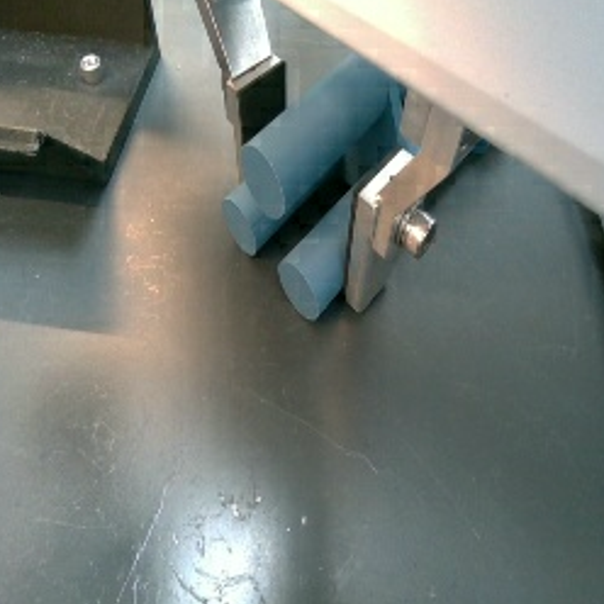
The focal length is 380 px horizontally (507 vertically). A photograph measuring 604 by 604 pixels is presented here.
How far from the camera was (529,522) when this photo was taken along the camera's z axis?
11.1 cm

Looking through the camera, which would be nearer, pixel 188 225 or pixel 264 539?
pixel 264 539

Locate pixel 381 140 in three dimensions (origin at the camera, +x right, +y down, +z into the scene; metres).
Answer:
(0.031, -0.048, 0.150)

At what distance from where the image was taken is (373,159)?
0.156m

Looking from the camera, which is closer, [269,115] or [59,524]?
[59,524]

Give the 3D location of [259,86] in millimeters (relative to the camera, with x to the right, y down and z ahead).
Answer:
(-15, -58, 136)

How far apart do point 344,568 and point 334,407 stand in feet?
0.115

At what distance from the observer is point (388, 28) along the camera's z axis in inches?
2.85

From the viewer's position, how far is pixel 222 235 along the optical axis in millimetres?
151

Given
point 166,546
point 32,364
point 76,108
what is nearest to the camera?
point 166,546

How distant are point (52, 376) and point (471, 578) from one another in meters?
0.135

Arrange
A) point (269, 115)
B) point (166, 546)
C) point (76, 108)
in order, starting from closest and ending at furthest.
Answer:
1. point (166, 546)
2. point (269, 115)
3. point (76, 108)

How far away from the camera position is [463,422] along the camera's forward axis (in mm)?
123

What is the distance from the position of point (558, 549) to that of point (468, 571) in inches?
1.07

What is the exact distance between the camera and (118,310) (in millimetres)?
134

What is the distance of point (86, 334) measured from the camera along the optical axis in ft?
0.423

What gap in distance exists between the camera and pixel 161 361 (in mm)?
126

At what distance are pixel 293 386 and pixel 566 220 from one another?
13.2cm

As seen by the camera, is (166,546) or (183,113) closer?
(166,546)

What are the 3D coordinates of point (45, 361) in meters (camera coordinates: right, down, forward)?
(-0.086, 0.015, 0.124)

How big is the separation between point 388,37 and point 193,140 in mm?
124

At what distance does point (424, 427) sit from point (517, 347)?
0.145 feet

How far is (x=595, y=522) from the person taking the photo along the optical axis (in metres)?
0.112
